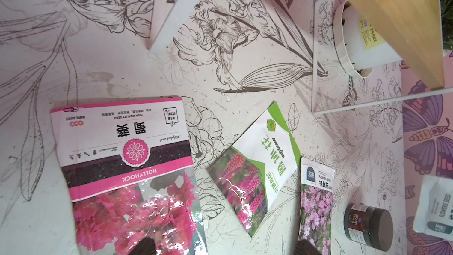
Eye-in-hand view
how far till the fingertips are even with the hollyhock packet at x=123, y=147 Approx. 0.094 metres.
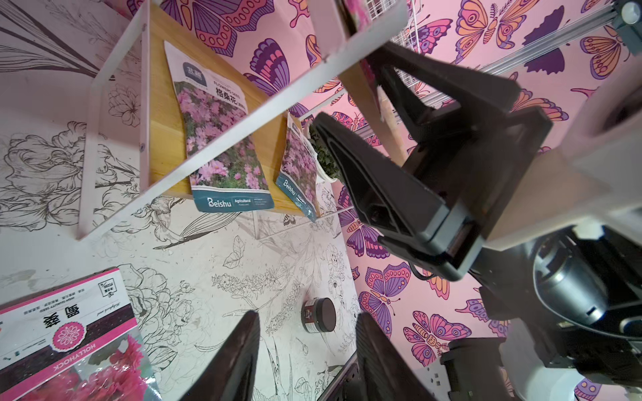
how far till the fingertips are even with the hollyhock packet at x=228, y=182 Approx. 0.157 metres.
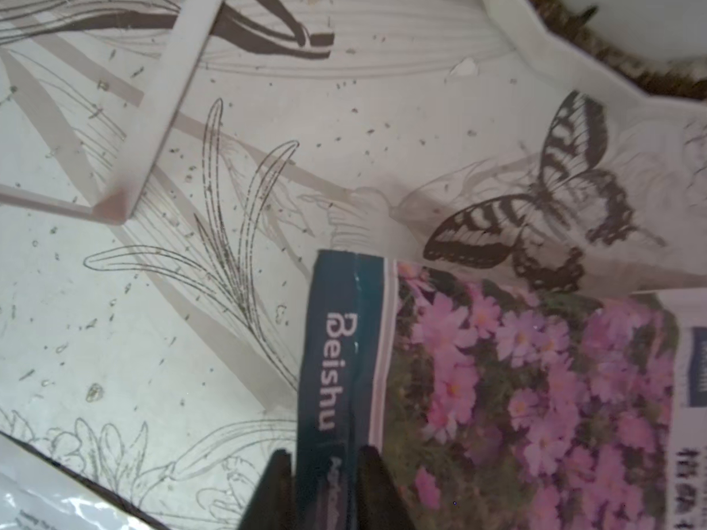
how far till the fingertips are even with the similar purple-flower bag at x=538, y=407 Approx. 0.023 metres.
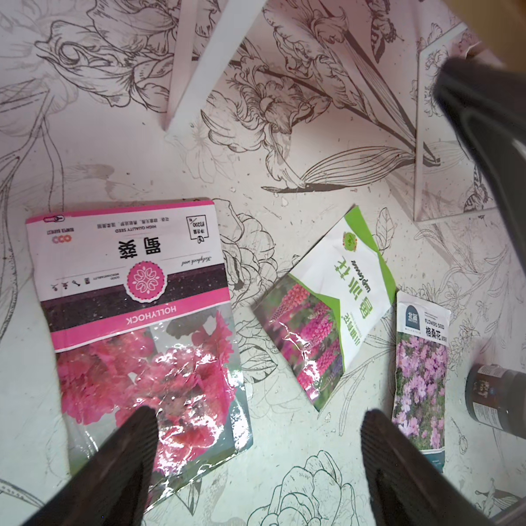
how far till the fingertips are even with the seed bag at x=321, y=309 Approx. 0.149 metres.
